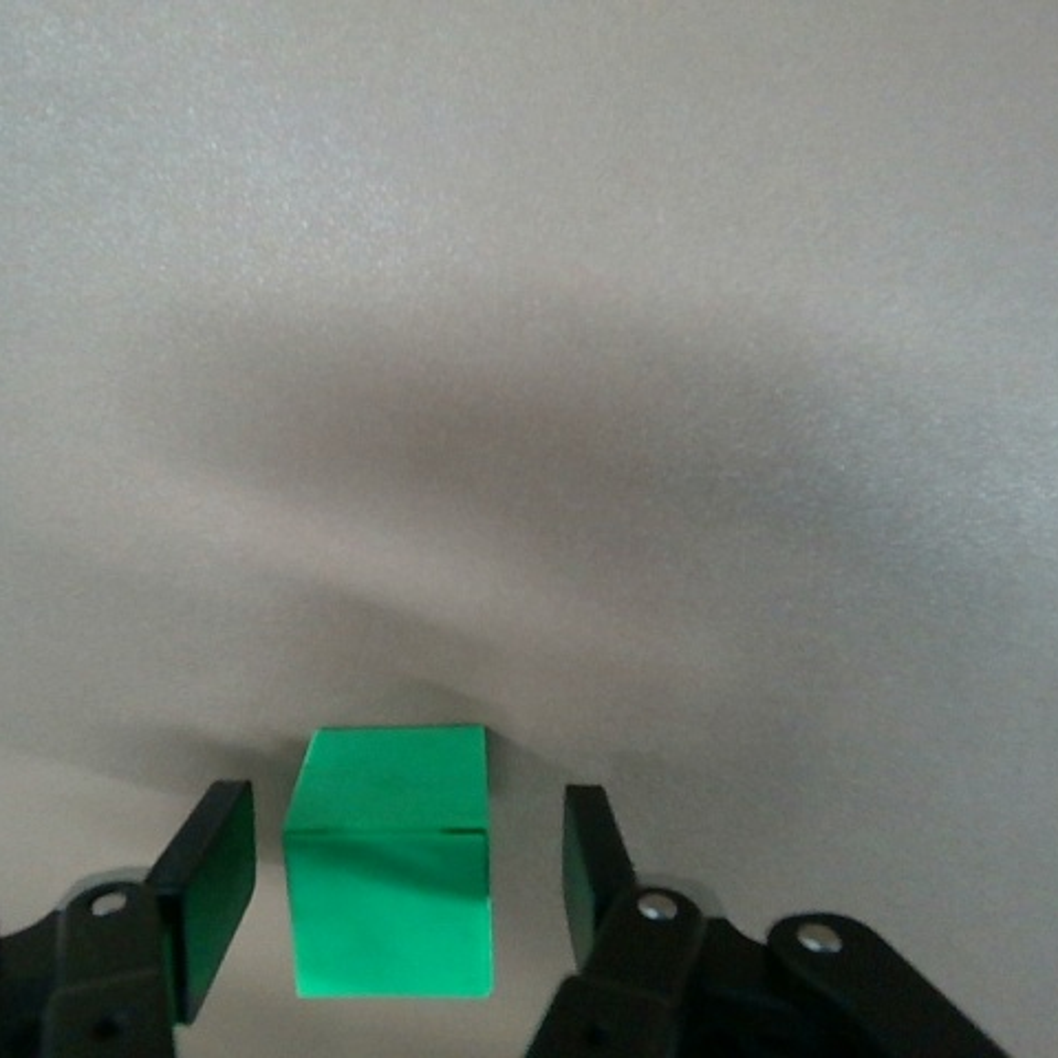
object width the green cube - 3.2 centimetres
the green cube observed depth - 13.7 centimetres
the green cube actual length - 4.6 centimetres
